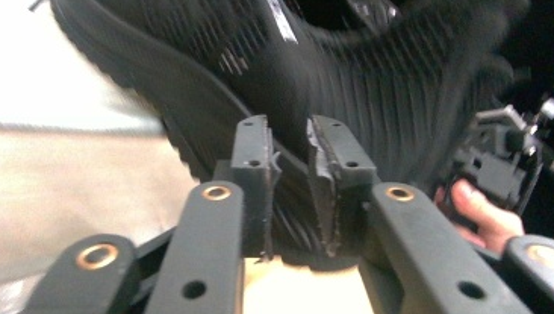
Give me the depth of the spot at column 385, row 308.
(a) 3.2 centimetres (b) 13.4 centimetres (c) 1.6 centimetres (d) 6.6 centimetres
d
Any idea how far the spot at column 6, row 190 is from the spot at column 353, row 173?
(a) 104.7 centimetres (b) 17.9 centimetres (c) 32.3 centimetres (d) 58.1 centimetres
c
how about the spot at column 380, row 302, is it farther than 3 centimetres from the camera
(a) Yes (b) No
a
